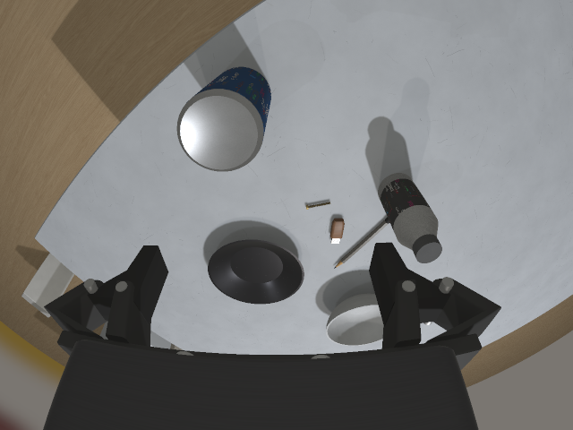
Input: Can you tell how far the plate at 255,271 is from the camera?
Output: Roughly 0.459 m.
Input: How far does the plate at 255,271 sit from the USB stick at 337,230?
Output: Roughly 0.150 m.
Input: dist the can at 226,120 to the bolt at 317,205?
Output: Roughly 0.212 m.
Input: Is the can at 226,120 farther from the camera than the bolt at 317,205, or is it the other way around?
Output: The bolt.
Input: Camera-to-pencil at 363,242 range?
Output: Roughly 0.417 m.
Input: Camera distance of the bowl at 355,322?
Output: Roughly 0.541 m.
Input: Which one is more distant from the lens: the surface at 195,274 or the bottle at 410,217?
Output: The surface at 195,274.
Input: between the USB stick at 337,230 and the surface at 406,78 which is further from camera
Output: The USB stick at 337,230.
